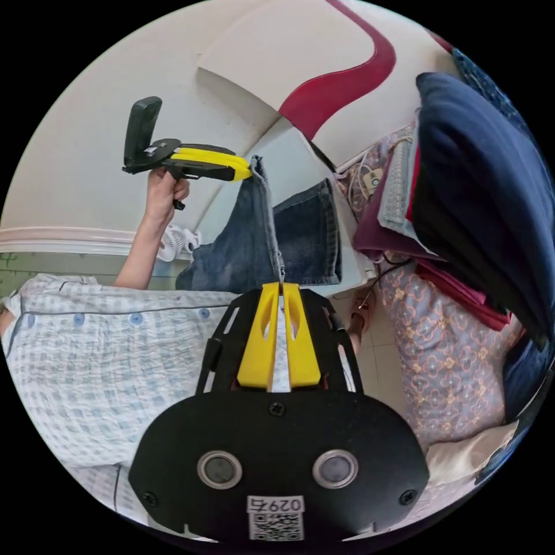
Which of the spot at pixel 357,300 or the spot at pixel 266,413 is the shorter distance from the camera? spot at pixel 266,413
Which of the spot at pixel 315,321 or the spot at pixel 355,301 is the shorter distance from the camera? spot at pixel 315,321
Which of the spot at pixel 177,271 or the spot at pixel 213,358 is the shorter distance from the camera? spot at pixel 213,358
distance camera the spot at pixel 307,367
Report lengths in cm. Round it. Leave out the unit. 6
